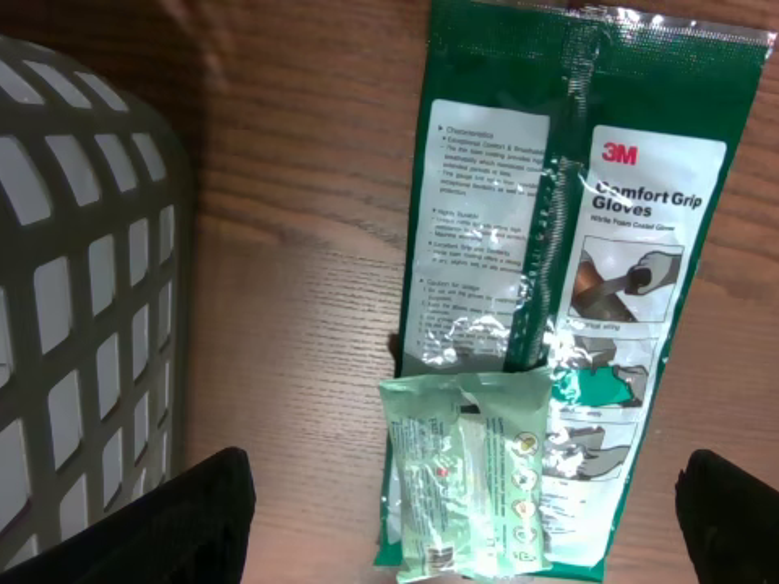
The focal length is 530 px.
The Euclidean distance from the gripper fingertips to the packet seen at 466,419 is 16 centimetres.
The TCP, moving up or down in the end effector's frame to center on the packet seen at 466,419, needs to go 9 centimetres down.
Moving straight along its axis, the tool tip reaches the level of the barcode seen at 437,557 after 12 centimetres.
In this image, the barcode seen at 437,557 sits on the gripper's left.
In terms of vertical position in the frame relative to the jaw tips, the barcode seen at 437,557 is further down.
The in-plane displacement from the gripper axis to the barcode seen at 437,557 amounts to 1 centimetre to the left and 17 centimetres down.
